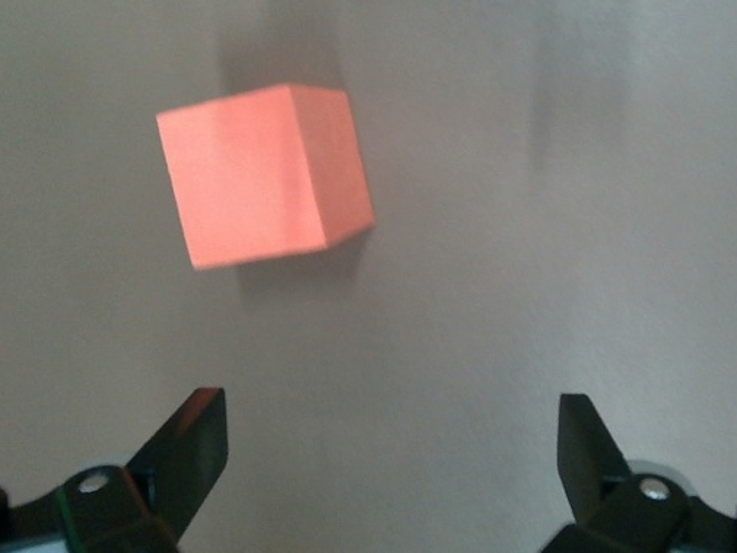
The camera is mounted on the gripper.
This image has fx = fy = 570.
> The orange block — depth? (Unit: millimetres) Leave out the unit.
214
> need width of the orange block
(Unit: millimetres) Leave out the unit.
79
